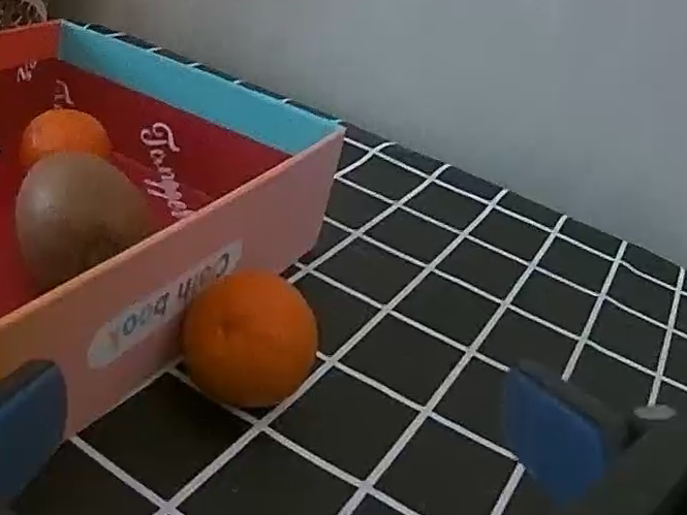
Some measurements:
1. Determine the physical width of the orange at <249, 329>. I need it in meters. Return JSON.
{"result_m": 0.042}
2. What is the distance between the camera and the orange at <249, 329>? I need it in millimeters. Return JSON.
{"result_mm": 230}
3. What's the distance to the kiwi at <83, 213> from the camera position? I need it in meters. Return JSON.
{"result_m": 0.254}
